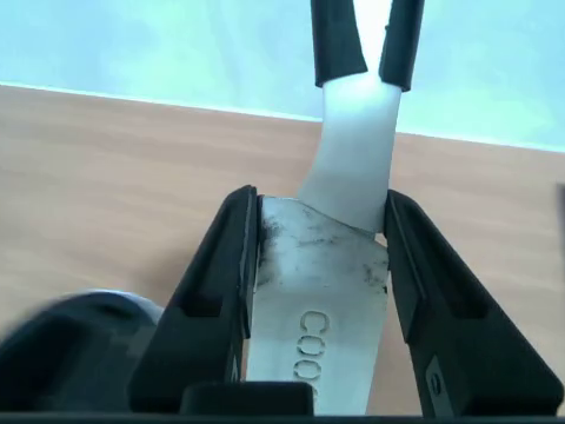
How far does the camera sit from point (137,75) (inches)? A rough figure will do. 29
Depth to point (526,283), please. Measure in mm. 467
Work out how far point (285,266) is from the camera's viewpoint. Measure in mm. 127
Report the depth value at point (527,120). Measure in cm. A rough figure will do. 55
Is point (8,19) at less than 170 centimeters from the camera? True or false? True
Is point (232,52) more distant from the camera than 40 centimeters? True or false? True
